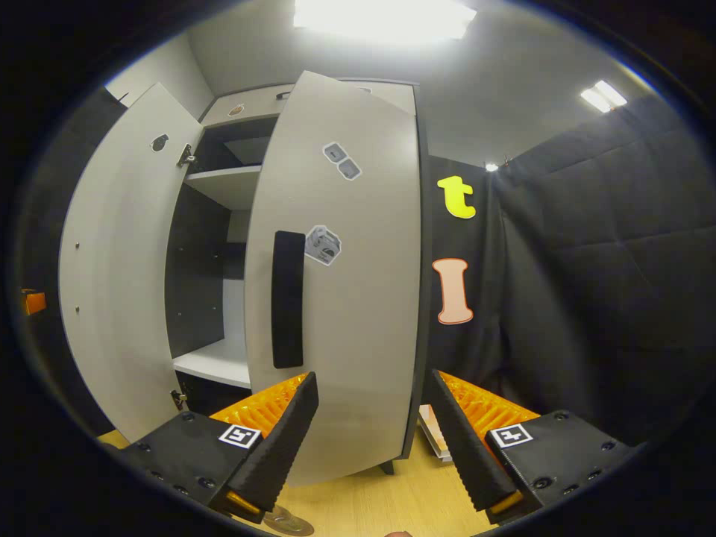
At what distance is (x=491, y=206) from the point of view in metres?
1.078

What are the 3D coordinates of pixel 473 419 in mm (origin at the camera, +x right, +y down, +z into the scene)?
(52, 80, 79)

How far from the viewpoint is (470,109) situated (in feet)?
3.605

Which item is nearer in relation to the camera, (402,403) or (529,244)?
(402,403)

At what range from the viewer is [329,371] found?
12.97 inches

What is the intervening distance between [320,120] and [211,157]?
1.165ft

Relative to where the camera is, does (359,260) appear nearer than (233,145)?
Yes

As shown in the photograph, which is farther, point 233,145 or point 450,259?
point 450,259

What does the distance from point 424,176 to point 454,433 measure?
407 millimetres

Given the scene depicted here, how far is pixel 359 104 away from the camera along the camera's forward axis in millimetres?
368

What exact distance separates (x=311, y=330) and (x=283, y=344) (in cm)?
5.2

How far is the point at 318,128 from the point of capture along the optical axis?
1.122ft

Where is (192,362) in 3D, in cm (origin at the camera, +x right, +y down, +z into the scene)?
(-38.3, 23.7, 40.1)

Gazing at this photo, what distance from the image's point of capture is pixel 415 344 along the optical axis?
357mm

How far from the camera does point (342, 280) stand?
1.113ft

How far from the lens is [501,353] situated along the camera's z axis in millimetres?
894

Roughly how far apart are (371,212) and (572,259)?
2.745ft
